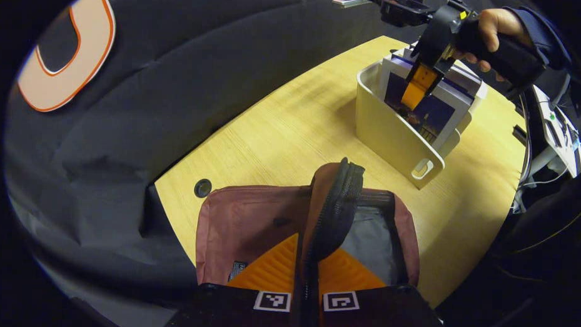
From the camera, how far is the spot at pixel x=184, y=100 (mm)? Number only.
369

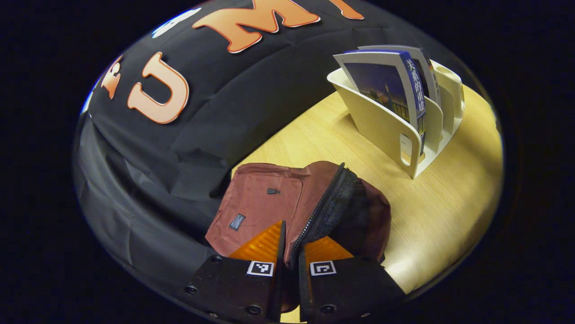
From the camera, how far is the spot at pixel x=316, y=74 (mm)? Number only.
437

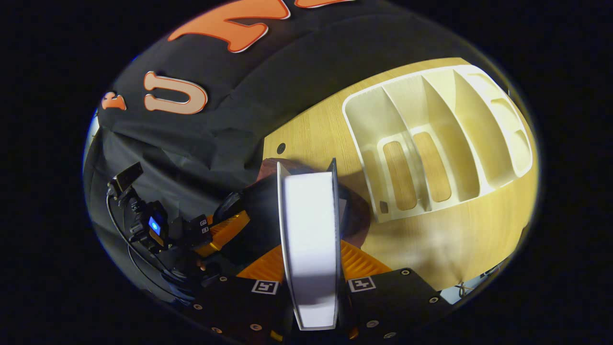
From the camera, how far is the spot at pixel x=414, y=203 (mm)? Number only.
300

